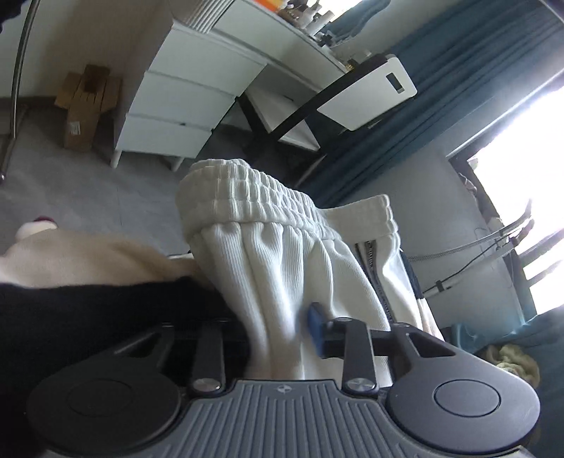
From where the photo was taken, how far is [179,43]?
0.574 meters

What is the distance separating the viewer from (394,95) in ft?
3.094

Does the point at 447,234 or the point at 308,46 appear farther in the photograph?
the point at 447,234

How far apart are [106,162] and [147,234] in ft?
1.295

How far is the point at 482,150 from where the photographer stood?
1.317 m

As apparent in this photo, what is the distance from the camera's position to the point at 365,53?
1.181 metres

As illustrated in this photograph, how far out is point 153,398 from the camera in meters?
0.051

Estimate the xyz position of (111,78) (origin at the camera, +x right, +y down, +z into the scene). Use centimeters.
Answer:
(-79.7, -77.0, 81.8)

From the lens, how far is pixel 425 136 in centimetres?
143.2

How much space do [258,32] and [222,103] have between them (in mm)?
314

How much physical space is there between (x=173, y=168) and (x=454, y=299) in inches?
64.78

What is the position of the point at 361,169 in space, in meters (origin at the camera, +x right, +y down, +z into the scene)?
(0.476, -0.496, 1.596)

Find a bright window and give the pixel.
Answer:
[536, 175]

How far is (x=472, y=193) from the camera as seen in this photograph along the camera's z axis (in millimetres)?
1304

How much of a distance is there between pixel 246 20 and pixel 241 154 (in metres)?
0.979

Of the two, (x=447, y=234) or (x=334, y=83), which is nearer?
(x=334, y=83)

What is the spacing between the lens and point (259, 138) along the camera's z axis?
3.402 ft

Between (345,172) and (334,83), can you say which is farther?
(345,172)
